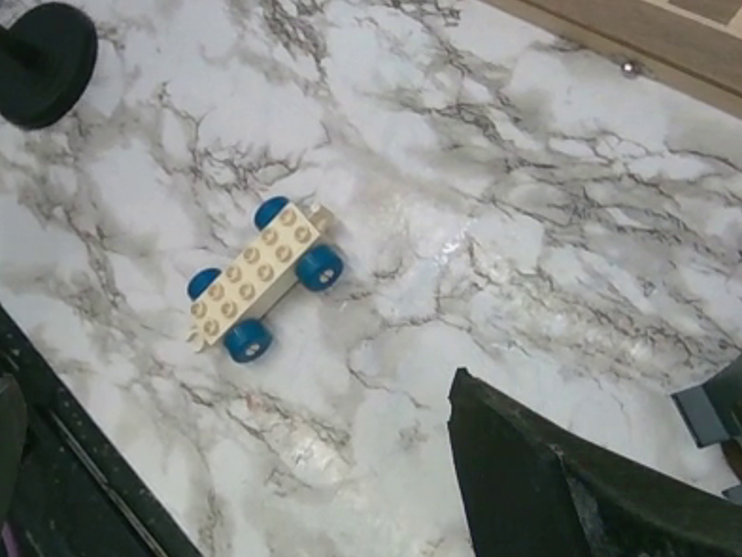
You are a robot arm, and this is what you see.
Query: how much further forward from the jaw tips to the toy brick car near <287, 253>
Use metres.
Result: 0.217 m or so.
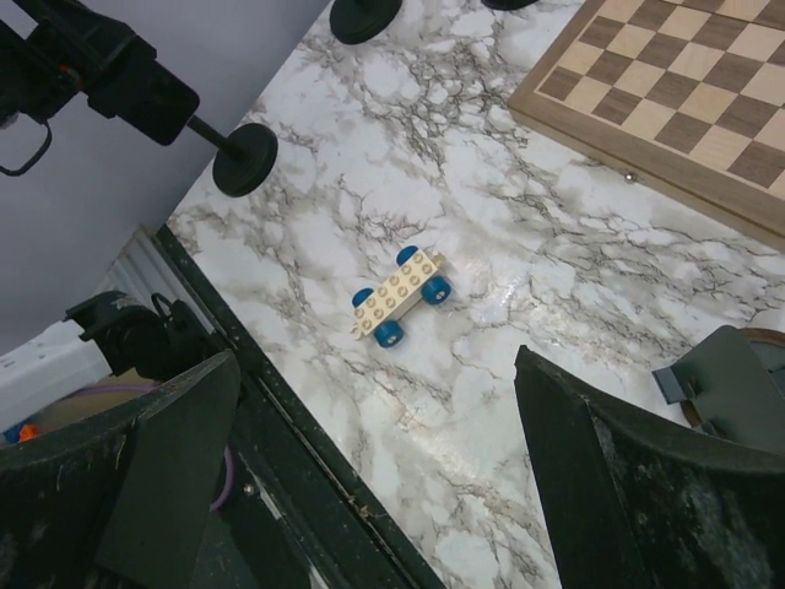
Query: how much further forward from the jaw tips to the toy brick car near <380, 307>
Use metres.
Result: 0.214 m or so.
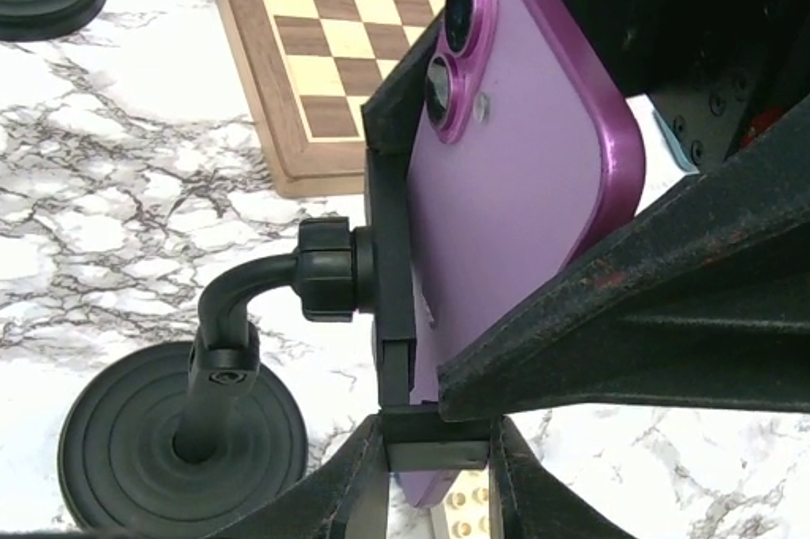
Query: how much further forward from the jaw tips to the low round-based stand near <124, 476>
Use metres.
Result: 0.055 m or so.
